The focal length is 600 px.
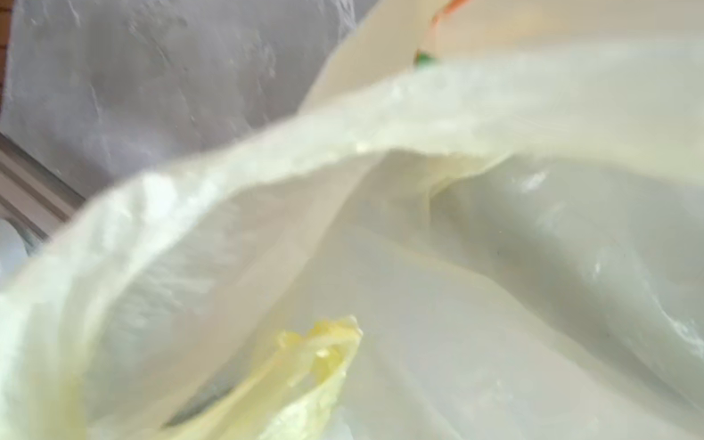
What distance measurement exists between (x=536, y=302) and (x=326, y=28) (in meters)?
0.20

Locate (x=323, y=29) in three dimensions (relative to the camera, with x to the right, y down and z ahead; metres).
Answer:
(-0.016, -0.112, 0.374)

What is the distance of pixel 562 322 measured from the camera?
310 mm

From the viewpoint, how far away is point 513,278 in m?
0.32

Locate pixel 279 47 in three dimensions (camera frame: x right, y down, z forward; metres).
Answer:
(-0.045, -0.107, 0.397)

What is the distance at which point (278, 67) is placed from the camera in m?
0.40

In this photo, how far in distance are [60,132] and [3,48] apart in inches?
5.91

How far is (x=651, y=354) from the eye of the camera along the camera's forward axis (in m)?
0.29

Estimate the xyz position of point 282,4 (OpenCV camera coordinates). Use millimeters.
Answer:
(-43, -131, 390)

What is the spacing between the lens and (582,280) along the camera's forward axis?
301 millimetres

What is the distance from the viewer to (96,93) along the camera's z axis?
516 mm

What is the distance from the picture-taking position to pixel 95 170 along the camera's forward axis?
534 mm

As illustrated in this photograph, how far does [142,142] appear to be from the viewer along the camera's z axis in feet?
1.62

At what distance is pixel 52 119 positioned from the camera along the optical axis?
559mm
